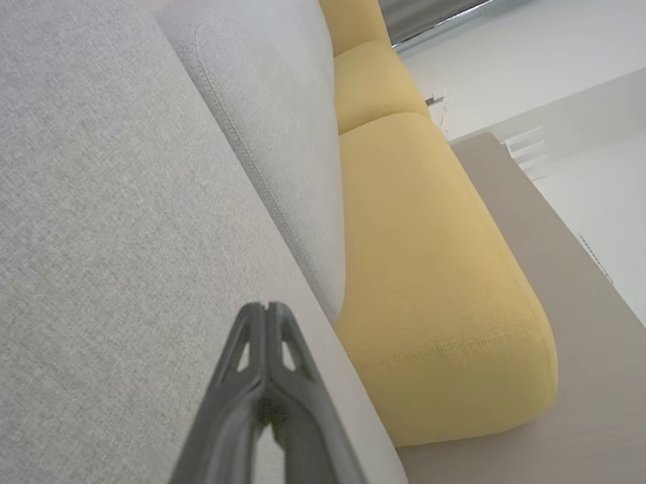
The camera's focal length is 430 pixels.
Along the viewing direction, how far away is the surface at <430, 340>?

76.6 cm.

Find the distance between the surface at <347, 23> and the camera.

262.5 cm.

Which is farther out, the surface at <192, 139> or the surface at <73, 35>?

The surface at <192, 139>.

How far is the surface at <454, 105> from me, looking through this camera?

223.6 cm.

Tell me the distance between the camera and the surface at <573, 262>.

120.2 cm.

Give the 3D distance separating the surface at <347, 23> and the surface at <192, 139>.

260.0 cm.

